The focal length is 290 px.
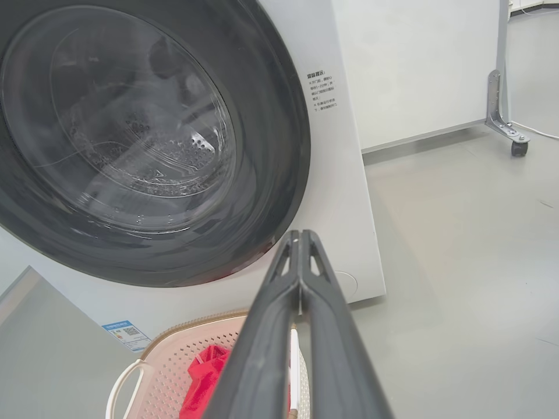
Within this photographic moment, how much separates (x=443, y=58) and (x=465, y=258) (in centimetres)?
67.0

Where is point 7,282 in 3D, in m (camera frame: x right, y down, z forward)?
(-1.051, 0.284, 1.168)

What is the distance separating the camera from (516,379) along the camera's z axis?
39.4cm

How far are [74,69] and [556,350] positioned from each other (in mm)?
833

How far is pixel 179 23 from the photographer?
337 mm

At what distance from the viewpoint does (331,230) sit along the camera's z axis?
19.31 inches

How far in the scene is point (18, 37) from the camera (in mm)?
347

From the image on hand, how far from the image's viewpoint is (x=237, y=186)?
443mm

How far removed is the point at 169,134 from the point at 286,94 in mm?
196

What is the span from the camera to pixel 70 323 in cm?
96.5

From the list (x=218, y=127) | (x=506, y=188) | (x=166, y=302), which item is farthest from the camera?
(x=506, y=188)

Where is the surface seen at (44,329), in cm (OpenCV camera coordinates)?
(-78.1, 40.1, 98.8)

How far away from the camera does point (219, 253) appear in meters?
0.475

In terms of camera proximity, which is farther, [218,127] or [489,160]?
[489,160]

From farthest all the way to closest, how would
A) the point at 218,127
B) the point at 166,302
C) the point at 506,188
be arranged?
the point at 506,188 > the point at 166,302 > the point at 218,127

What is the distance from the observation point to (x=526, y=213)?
2.208 ft

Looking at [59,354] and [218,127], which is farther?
[59,354]

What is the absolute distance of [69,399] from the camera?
70.7 cm

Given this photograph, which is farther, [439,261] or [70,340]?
[70,340]

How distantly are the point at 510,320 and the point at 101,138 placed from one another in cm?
76.3

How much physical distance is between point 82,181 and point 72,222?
0.067 meters

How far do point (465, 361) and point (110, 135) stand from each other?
2.241 ft

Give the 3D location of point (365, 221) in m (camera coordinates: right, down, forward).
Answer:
(0.148, 0.020, 0.482)
